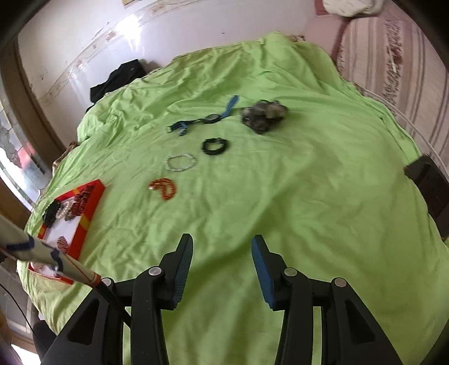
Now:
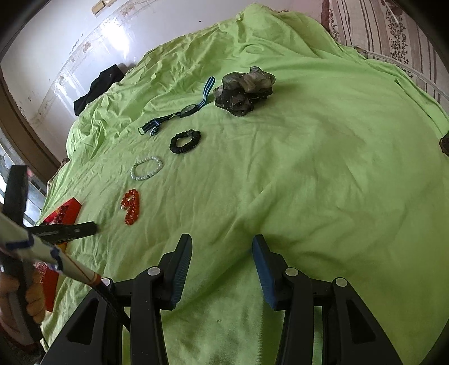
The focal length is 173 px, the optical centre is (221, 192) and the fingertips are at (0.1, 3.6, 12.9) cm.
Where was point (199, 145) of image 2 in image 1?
[227, 151]
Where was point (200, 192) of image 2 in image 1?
[234, 186]
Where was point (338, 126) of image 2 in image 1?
[327, 151]
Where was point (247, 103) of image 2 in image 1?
[266, 125]
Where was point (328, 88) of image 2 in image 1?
[324, 121]
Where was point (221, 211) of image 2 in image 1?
[250, 200]
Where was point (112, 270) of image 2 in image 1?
[159, 238]
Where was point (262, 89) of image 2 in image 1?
[279, 117]
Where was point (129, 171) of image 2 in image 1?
[163, 163]
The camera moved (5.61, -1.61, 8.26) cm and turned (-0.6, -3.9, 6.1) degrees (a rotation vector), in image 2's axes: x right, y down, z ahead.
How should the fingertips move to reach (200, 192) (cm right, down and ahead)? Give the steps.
In image 1: (234, 186)
Lens distortion: small
Without the rotation = (234, 186) rotated by (0.6, 3.9, -6.1) degrees = (245, 182)
Disparity in x = 245 - 200 = 45 px
Pixels from centre = 245 - 221 = 24 px
Depth = (focal length × move right - pixels from centre × move ahead) / disparity = (173 × 5.61 - 24 × 8.26) / 45 = (970.53 - 198.24) / 45 = 772.29 / 45 = 17.2 cm
Right of the camera = (x - centre x) × depth / focal length = (200 - 221) × 17.2 / 173 = -2.1 cm
Down from the camera = (y - centre y) × depth / focal length = (192 - 192) × 17.2 / 173 = 0.0 cm
Offset = (right, down, depth) - fingertips = (-2.1, 0.0, 17.2) - (0.1, 3.6, 12.9) = (-2.2, -3.6, 4.3) cm
Would closing now pinch that exact spot? no
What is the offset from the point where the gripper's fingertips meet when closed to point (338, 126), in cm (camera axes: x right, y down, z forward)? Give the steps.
In image 1: (327, 151)
Lens distortion: too large to triangulate
Estimated depth ≈ 14.5 cm
Right of the camera ≈ 12.7 cm
Down from the camera ≈ -7.2 cm
Offset = (right, down, depth) - fingertips = (12.7, -7.2, 14.5) - (0.1, 3.6, 12.9) = (12.6, -10.8, 1.6) cm
Would closing now pinch that exact spot? no
